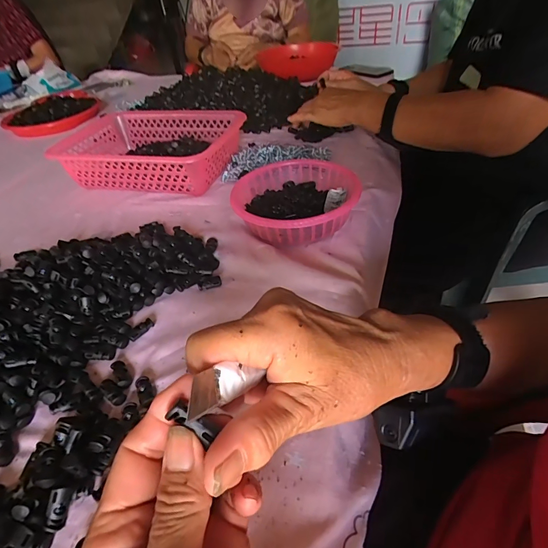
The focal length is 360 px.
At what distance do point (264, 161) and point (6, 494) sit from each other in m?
0.531

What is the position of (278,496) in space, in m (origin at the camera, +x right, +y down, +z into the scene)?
(0.003, 0.156, 0.256)

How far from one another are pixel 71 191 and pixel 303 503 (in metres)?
0.610

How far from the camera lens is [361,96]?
2.028 feet

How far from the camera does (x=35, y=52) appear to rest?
51.96 inches

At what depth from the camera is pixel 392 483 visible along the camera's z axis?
29.1 cm

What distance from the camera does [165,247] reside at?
1.464 feet

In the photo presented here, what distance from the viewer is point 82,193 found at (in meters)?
0.625

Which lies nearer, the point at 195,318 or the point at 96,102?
the point at 195,318

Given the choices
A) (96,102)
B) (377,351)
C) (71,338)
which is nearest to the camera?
(377,351)

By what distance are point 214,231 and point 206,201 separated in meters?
0.094

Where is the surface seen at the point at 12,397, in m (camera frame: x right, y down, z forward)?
(-0.227, 0.107, 0.316)

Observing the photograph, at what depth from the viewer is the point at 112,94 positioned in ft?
3.653

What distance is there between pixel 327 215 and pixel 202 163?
0.230 metres

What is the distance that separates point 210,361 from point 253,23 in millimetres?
1310

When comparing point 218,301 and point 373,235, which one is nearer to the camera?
point 218,301

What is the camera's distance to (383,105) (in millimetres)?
593

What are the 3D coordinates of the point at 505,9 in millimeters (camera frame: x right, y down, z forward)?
(394, -450, 619)

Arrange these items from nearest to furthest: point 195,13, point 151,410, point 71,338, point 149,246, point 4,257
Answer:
point 151,410 < point 71,338 < point 149,246 < point 4,257 < point 195,13

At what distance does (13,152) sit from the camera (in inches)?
31.04

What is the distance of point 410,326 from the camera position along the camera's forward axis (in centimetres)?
23.4

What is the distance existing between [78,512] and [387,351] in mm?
245

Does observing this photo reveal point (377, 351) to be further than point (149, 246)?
No
